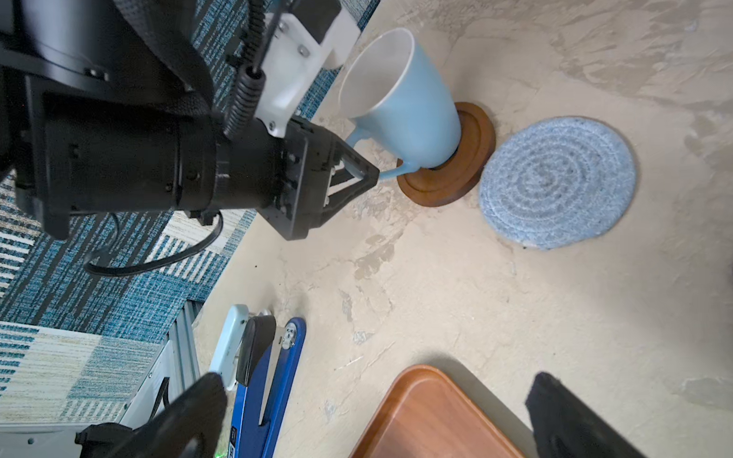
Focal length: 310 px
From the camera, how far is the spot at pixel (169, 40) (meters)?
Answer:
Roughly 0.120 meters.
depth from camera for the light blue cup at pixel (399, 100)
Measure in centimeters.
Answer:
Roughly 23.6 centimeters.
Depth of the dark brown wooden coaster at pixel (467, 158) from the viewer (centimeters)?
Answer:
Roughly 29.1 centimeters.
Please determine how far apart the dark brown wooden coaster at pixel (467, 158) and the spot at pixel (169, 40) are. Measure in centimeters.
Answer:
Roughly 24.1 centimeters.
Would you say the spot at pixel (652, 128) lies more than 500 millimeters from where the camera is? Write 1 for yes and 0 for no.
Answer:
0
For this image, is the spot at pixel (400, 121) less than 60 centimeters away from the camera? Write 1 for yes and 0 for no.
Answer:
1
